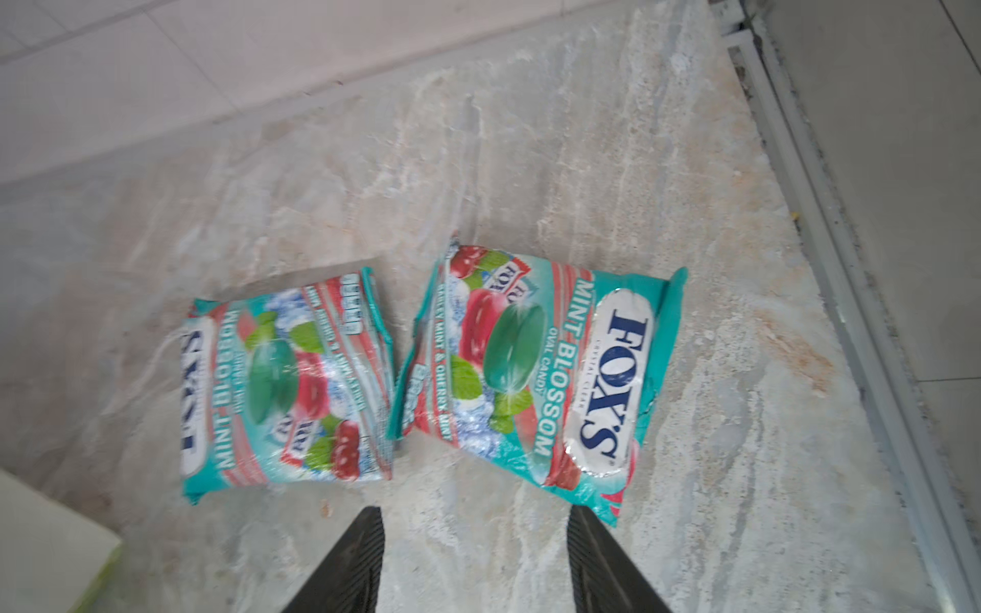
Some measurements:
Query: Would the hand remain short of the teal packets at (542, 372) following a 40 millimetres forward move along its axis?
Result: Yes
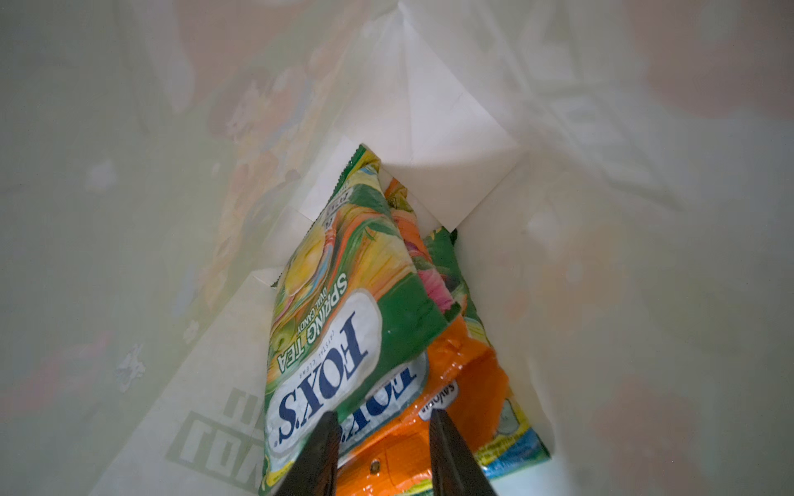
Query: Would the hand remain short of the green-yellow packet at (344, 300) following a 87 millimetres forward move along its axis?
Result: No
